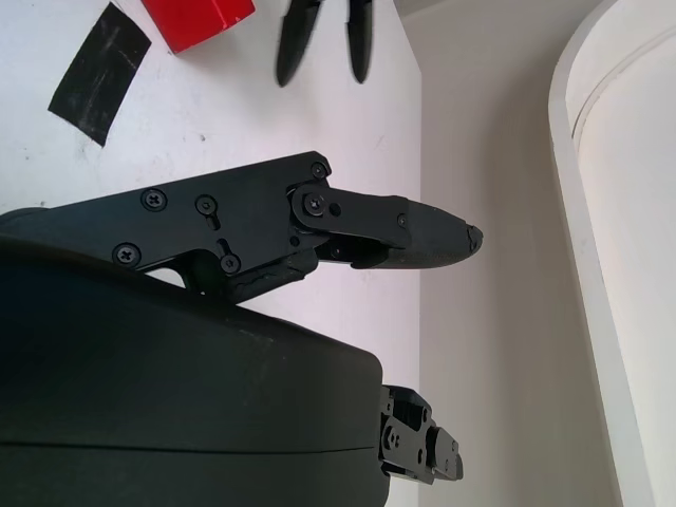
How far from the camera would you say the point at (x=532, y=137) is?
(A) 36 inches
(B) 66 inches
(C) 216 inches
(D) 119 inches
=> (A)
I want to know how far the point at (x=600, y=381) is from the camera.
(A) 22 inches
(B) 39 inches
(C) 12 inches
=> (A)
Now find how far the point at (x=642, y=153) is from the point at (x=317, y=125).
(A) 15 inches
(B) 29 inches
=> (B)
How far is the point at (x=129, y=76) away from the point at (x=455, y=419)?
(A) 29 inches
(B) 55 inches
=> (A)
